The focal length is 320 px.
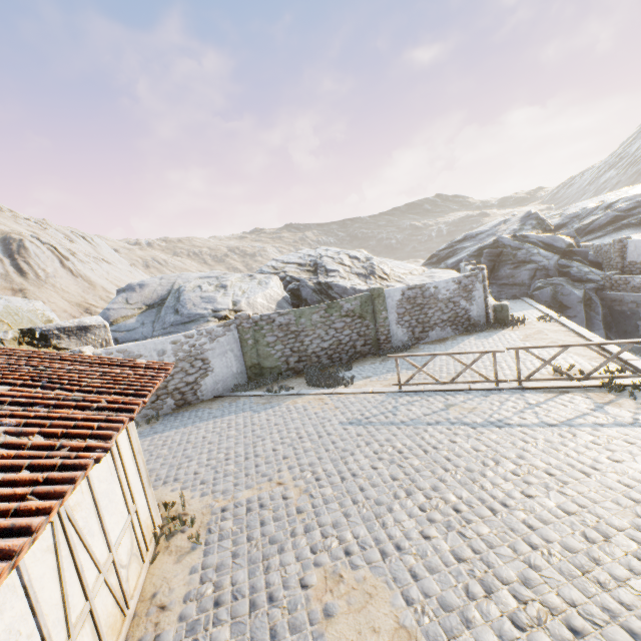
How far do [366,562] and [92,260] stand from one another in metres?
47.8

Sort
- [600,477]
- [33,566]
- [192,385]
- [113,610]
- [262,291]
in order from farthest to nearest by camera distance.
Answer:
[262,291]
[192,385]
[600,477]
[113,610]
[33,566]

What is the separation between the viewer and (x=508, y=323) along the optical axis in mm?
16406

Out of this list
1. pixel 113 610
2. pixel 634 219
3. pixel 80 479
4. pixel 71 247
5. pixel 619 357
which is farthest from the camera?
pixel 71 247

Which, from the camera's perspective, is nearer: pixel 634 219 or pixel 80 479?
pixel 80 479

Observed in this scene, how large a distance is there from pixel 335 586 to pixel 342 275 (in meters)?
19.0

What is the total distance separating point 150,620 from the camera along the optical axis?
14.9 feet

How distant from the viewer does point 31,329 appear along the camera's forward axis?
11.3 m

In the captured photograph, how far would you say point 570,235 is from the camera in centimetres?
2806

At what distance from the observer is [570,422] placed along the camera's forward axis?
7.41 metres

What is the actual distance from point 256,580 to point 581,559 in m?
4.56

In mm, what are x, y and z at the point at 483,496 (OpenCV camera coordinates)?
(2890, 3121, 5691)

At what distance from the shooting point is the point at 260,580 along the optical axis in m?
4.84

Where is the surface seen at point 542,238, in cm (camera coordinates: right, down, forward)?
(1669, -614, 2411)

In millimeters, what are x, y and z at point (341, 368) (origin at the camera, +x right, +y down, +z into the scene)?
(928, 2151, 14492)

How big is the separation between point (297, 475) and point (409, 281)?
59.4ft

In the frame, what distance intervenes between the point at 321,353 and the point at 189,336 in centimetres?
572

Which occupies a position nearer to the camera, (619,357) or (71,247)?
(619,357)

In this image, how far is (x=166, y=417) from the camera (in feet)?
40.3

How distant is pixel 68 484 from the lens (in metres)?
2.52

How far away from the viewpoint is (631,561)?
4176 millimetres

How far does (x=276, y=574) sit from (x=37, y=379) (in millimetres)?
4491

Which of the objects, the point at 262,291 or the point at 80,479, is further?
the point at 262,291
